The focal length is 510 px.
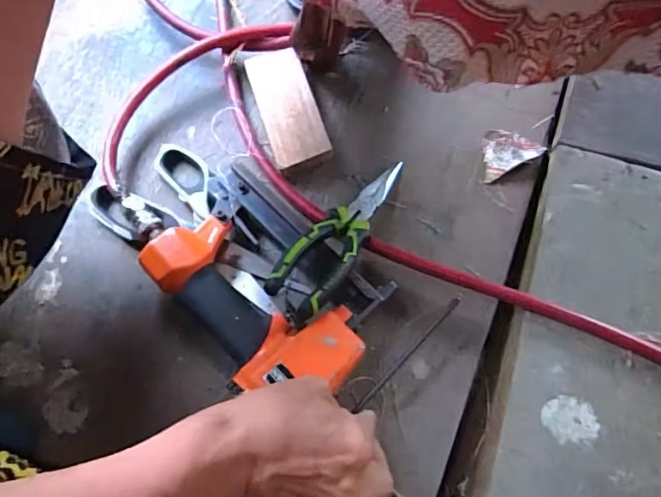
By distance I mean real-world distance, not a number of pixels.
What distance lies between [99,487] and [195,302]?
6.83 inches

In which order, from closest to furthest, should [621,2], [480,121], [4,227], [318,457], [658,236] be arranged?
[621,2] < [318,457] < [4,227] < [658,236] < [480,121]

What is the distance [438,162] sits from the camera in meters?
0.510

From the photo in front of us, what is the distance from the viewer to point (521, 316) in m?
0.445

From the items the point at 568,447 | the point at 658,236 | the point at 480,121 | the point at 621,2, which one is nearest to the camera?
the point at 621,2

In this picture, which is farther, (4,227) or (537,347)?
(537,347)

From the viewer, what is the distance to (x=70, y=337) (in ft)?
1.470

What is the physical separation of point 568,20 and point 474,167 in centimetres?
26.1

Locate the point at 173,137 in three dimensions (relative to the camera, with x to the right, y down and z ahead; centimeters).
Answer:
(-15.9, -11.2, 51.4)

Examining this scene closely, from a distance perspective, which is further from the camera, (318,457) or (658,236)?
(658,236)

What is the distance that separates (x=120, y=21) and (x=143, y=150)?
163mm

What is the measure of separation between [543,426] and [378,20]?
33.9 cm

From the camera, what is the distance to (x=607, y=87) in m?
0.527

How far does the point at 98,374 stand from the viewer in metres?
0.439

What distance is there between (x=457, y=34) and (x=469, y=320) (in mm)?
271

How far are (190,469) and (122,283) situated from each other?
0.240m

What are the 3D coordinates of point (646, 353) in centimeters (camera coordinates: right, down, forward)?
(26.7, 8.9, 43.0)

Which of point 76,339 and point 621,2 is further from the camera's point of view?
point 76,339

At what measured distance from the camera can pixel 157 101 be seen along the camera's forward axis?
53.1cm

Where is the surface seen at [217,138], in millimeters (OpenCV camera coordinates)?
(-115, -112, 517)

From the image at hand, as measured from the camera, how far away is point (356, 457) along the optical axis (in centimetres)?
31.2

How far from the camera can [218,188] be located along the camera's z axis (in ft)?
1.558

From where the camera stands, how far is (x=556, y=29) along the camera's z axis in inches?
10.00
